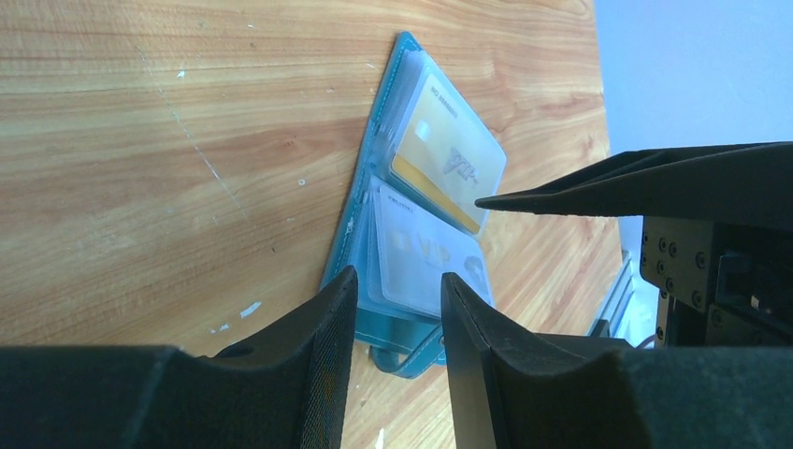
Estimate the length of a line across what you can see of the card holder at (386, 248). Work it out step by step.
Real span ≈ 14.7 cm
Opposite edges: (383, 370), (461, 98)
Span in pixels = √((461 − 383)² + (370 − 98)²) = 283 px
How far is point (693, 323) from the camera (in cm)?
17.2
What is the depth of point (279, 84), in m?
0.159
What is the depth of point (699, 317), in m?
0.169
